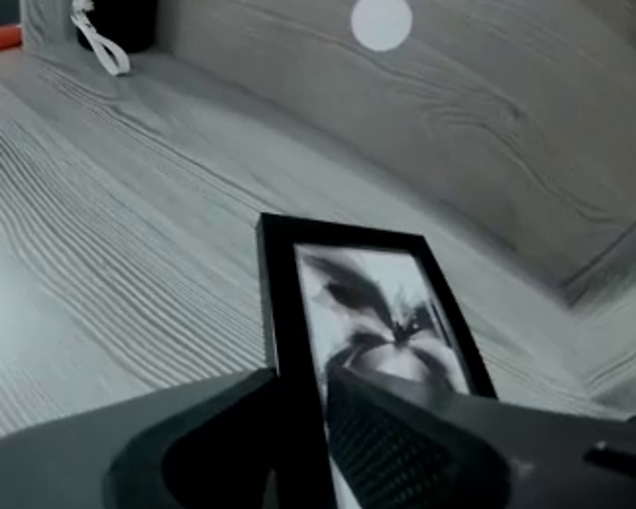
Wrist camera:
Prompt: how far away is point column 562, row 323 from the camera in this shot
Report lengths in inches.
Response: Around 9.1 inches.

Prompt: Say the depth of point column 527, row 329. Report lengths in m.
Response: The camera is 0.204 metres from point column 527, row 329.

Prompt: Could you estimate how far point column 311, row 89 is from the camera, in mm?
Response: I'd say 252 millimetres.

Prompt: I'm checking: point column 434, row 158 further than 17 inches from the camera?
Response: no

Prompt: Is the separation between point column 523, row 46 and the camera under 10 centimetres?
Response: no

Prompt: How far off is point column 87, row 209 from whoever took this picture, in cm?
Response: That's 12.5 centimetres.

